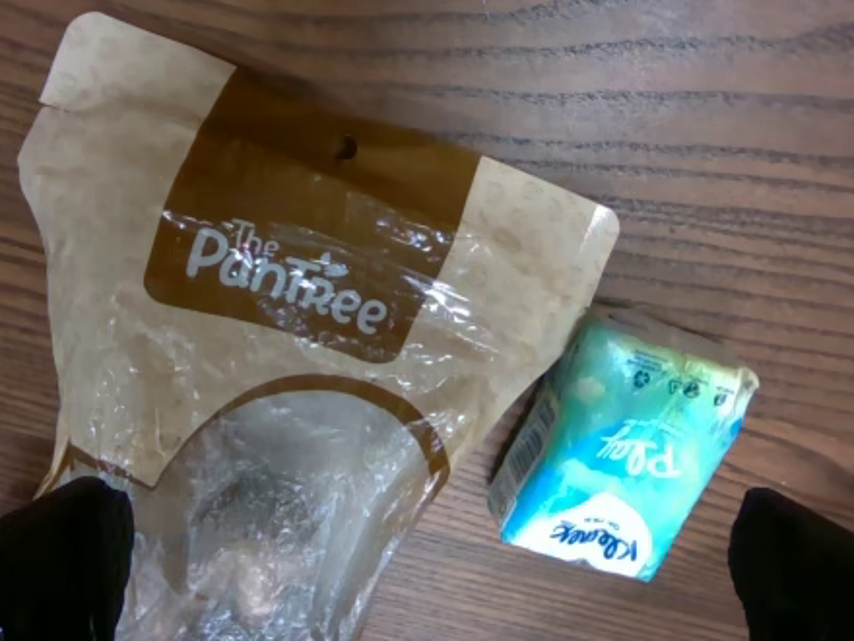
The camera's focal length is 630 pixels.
How far are the gripper fingertips from the teal tissue pack? [millimetres]
~98 millimeters
how far ahead of the gripper tips is the brown snack bag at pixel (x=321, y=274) along its axis
[millimetres]
~80 millimeters
how far left-right is the brown snack bag relative to the hand
[millimetres]
left: 27 millimeters
